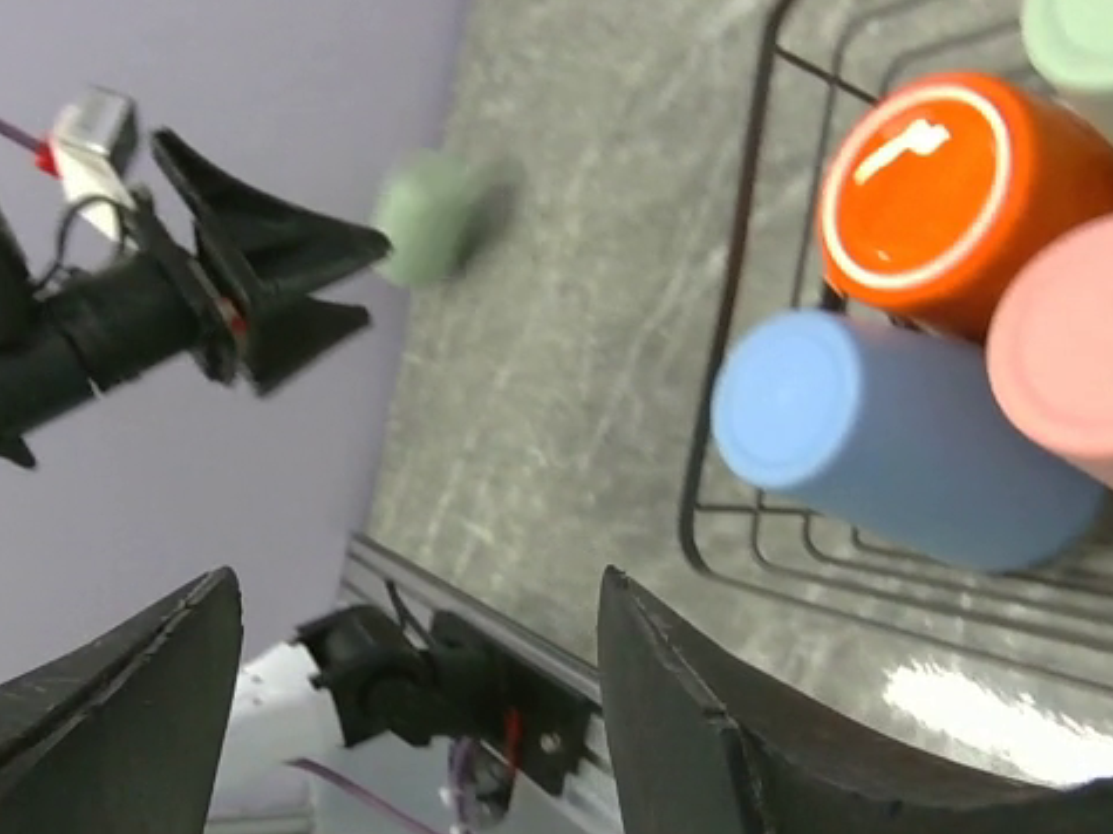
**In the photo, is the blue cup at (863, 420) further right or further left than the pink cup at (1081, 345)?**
left

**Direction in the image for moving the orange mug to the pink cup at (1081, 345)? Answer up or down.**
down

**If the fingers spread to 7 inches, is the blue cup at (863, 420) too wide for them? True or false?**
False

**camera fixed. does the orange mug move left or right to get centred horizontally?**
left

